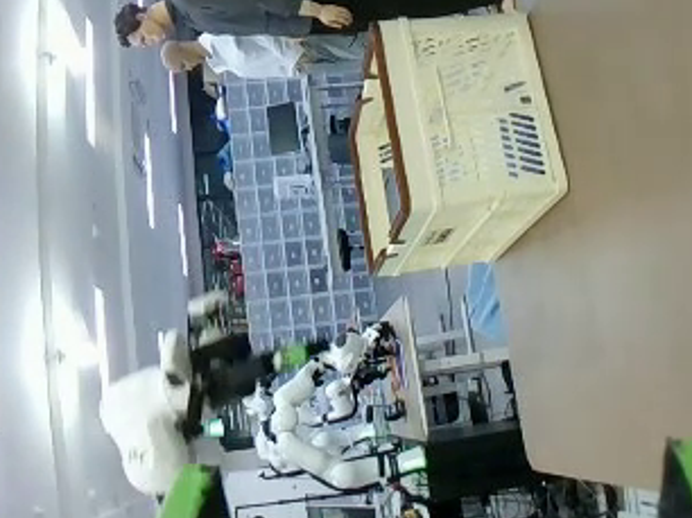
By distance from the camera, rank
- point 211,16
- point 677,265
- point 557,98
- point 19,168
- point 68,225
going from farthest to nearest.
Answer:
point 68,225, point 19,168, point 211,16, point 557,98, point 677,265

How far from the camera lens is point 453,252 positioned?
1.173 m

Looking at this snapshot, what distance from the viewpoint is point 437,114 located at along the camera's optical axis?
929mm

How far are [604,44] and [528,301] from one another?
0.471 metres

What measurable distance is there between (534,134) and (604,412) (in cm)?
33.4

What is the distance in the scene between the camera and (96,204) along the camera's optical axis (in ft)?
17.636

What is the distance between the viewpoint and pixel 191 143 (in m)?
5.852

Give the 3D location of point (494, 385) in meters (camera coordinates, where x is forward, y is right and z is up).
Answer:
(3.761, 0.687, -0.597)

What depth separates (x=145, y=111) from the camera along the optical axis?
5696 millimetres

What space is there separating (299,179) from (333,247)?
551 mm

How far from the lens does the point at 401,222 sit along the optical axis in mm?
981

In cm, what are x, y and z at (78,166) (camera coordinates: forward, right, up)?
(502.7, -171.5, 57.5)

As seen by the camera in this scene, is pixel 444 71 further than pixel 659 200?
Yes

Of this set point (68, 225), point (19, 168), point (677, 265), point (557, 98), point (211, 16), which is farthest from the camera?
point (68, 225)

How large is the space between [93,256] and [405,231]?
14.790 feet

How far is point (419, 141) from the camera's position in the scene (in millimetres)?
922

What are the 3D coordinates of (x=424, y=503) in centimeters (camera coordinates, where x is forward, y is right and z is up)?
(290.1, 27.7, -89.5)

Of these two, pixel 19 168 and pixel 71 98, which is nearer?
pixel 19 168

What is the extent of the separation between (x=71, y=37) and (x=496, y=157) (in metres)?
4.575

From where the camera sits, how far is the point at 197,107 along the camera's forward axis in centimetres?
590.0

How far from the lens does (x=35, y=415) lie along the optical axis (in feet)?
12.279

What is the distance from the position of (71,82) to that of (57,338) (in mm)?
1669
